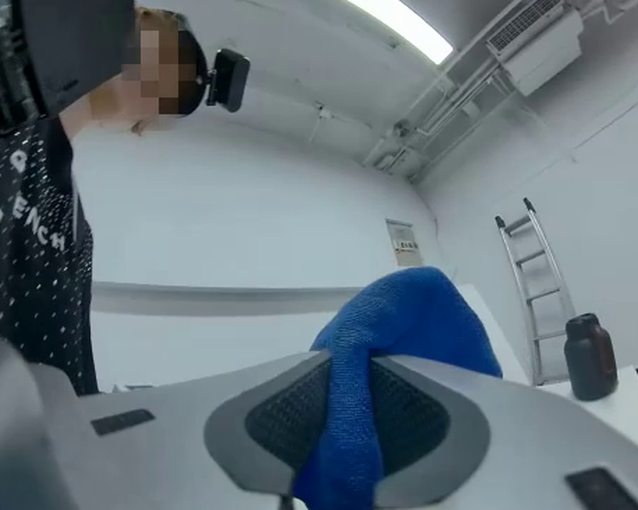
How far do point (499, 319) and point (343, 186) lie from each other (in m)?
2.235

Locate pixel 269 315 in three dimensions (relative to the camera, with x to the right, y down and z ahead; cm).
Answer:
(-37.2, 44.7, 154.0)

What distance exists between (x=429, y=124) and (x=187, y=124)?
2.612 meters

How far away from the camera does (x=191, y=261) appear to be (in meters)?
1.345

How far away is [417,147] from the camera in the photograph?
236.3 cm

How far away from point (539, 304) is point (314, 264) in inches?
84.19

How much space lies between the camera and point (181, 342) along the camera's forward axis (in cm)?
125.7

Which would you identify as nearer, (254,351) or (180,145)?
(254,351)

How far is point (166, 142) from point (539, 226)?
3.463 metres

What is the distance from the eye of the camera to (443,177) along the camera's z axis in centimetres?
246.2

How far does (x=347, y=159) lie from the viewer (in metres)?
2.421

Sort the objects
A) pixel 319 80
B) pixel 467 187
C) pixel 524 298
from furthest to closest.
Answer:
pixel 467 187, pixel 319 80, pixel 524 298

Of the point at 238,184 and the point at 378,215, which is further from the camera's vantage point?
the point at 378,215

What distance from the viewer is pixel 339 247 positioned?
182.8cm

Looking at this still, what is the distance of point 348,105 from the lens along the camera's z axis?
6.529ft

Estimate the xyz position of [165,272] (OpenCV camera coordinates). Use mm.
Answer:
(-1007, 113, 1256)

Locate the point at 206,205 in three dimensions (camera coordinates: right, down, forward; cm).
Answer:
(-86.3, -37.1, 153.4)

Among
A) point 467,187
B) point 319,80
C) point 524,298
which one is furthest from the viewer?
point 467,187

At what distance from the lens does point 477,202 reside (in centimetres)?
202.1

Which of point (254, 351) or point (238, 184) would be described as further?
point (238, 184)

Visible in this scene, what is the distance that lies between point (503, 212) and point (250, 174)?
2586 millimetres

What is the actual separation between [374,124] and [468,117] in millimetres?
1259

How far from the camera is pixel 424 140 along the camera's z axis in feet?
7.441
